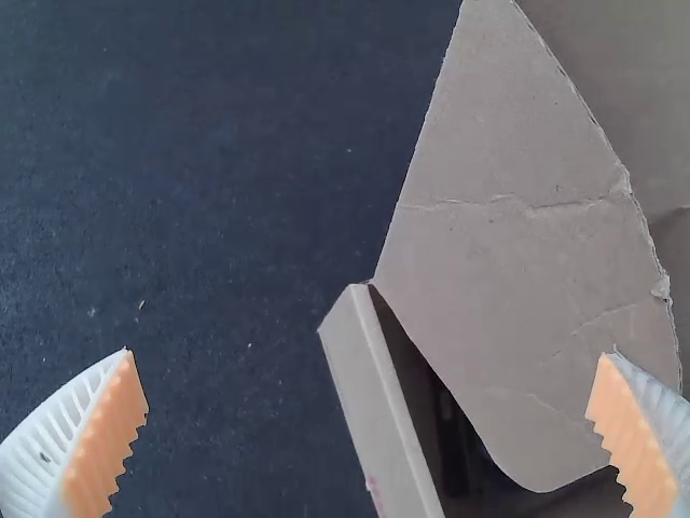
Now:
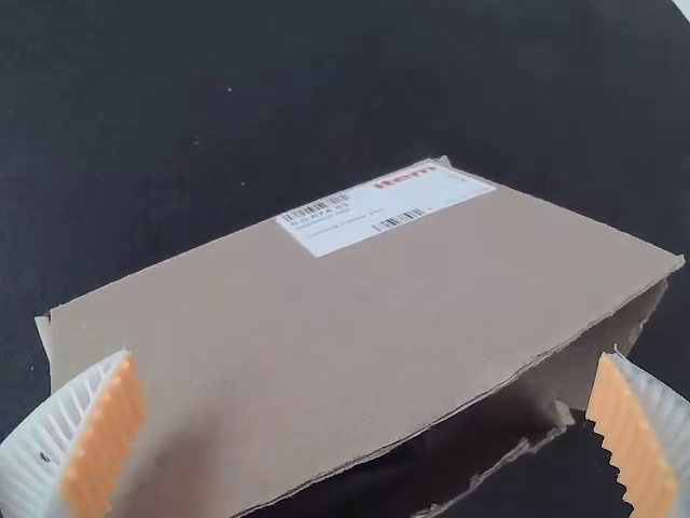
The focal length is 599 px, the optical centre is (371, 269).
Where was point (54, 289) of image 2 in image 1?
[289, 266]
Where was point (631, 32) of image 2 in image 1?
out of view
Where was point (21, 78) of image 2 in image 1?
[250, 38]
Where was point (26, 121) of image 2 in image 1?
[259, 84]
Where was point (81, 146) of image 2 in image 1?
[327, 125]
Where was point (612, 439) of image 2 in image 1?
on the gripper
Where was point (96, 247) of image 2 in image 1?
[342, 232]
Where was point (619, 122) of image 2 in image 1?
out of view
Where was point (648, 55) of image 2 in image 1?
out of view
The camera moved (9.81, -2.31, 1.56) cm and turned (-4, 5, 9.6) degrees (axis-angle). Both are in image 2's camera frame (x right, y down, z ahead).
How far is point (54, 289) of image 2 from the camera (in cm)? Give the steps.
Same point in image 1: (289, 266)
Lens distortion: too large to triangulate
Estimated depth: about 26.8 cm
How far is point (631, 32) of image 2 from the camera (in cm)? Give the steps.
Same point in image 1: out of view, so can't triangulate
Estimated depth: about 44.3 cm
